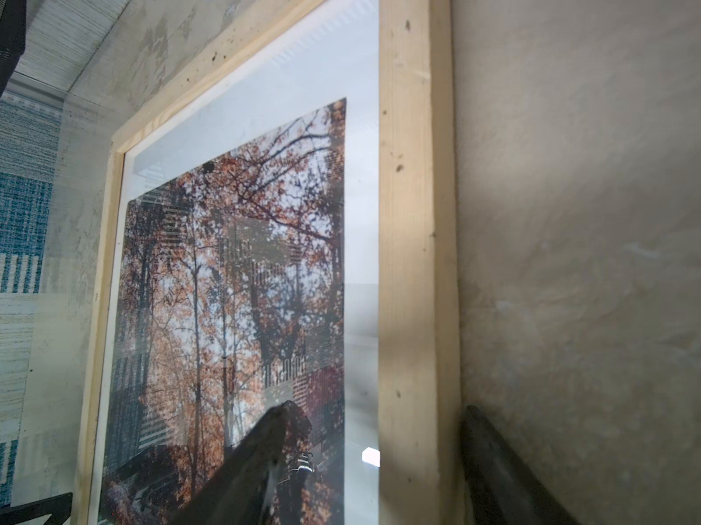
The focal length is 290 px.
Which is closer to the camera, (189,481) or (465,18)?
(465,18)

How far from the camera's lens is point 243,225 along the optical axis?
0.575 feet

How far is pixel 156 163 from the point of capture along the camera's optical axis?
0.264 m

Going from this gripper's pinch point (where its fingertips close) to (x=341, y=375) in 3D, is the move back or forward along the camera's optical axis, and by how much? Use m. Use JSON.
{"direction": "forward", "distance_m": 0.030}

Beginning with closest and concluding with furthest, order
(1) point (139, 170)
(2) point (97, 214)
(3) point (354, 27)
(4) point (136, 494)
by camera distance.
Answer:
(3) point (354, 27), (4) point (136, 494), (1) point (139, 170), (2) point (97, 214)

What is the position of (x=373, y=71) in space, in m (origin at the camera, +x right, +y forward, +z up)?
(0.010, 0.122, 0.075)

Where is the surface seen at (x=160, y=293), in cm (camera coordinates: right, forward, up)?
(-14.3, 23.6, -2.2)

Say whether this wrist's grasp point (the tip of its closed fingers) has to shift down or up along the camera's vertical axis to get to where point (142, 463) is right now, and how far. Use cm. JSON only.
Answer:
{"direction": "down", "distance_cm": 8.6}

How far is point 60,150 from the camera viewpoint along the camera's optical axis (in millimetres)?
586

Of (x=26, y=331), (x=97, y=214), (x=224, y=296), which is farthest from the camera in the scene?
(x=26, y=331)

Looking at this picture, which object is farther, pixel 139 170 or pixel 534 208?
pixel 139 170

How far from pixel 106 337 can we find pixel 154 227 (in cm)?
12.5

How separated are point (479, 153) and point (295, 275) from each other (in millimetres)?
94

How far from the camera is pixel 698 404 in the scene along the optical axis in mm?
64

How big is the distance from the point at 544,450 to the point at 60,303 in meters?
0.615

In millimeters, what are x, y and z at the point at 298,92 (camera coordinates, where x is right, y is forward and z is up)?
(-26, 151, 80)

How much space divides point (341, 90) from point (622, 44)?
0.326ft

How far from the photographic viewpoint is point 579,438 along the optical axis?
7.7 centimetres

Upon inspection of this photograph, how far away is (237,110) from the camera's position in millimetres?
188

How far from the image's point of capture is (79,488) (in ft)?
0.917

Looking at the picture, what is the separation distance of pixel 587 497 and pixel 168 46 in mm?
410

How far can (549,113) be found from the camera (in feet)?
0.287

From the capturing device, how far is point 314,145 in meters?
0.142

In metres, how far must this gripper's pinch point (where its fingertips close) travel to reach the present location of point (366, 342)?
0.030

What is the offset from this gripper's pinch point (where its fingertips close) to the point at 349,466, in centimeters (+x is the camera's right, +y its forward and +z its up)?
(-0.6, 2.5, -2.7)

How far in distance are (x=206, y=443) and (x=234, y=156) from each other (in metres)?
0.161
